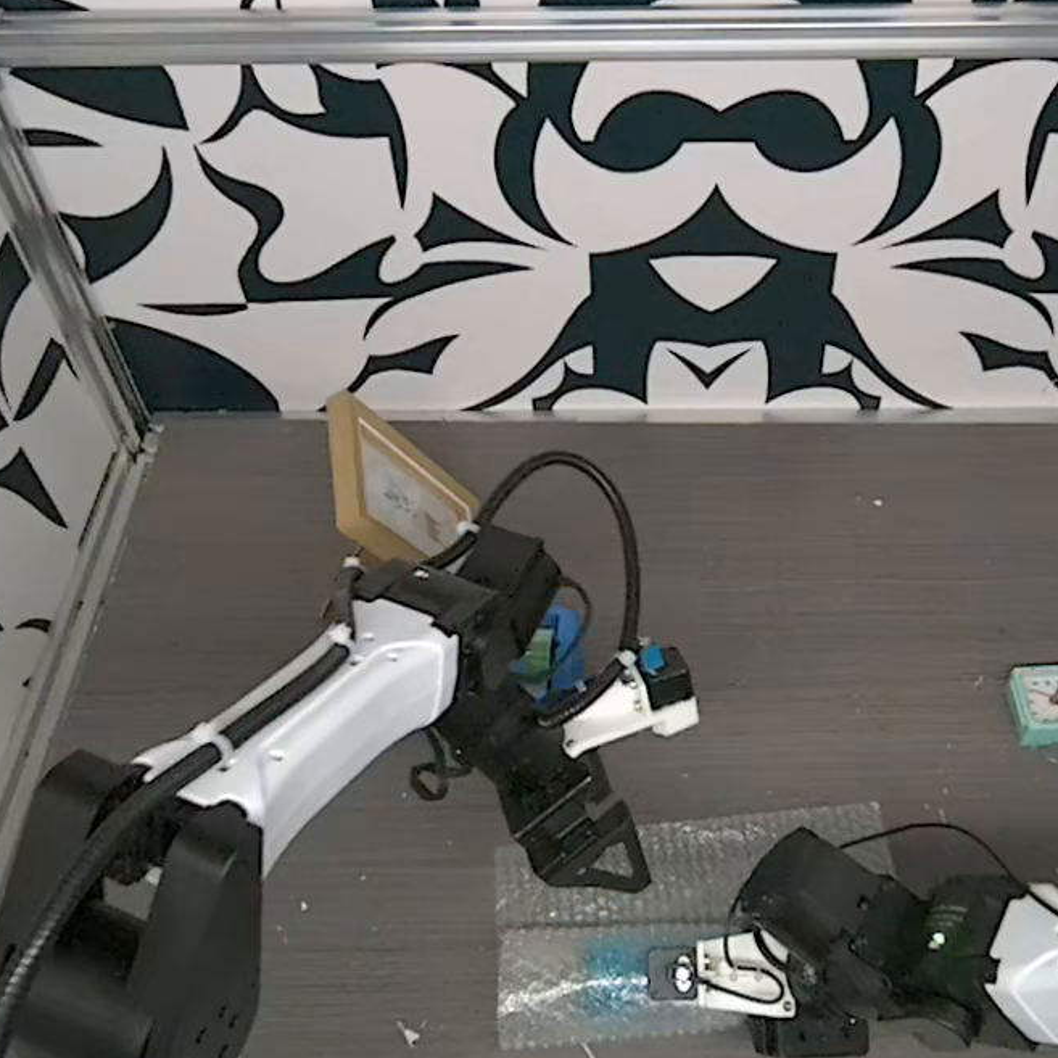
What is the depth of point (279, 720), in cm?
53.5
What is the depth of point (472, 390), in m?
1.24
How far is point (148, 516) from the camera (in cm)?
118.4
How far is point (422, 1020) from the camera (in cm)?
86.1
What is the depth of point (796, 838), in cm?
68.7
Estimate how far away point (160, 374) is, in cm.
122.7
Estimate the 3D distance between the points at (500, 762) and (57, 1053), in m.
0.31
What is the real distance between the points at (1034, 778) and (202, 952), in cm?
71.3
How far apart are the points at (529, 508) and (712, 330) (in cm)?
24.7
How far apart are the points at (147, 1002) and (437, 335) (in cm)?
81.7
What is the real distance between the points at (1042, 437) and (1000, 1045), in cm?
76.8
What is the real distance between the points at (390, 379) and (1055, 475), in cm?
68.4
